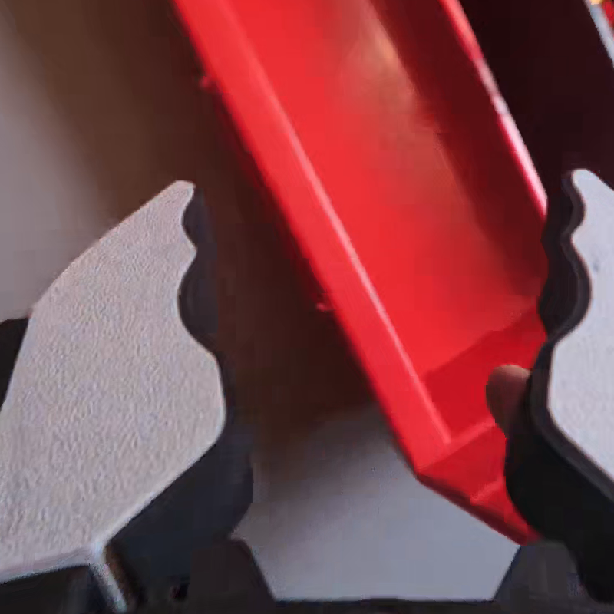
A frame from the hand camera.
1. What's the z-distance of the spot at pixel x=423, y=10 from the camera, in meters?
Approx. 0.227 meters
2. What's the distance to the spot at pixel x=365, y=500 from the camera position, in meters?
Approx. 0.256 meters
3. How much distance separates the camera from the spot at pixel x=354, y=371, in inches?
Approx. 9.8 inches
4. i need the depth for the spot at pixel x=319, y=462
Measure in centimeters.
Approx. 25.2 centimeters
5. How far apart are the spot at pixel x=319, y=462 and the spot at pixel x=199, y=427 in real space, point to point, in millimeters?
Approx. 181 millimeters
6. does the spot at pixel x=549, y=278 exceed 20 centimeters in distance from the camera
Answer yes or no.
No
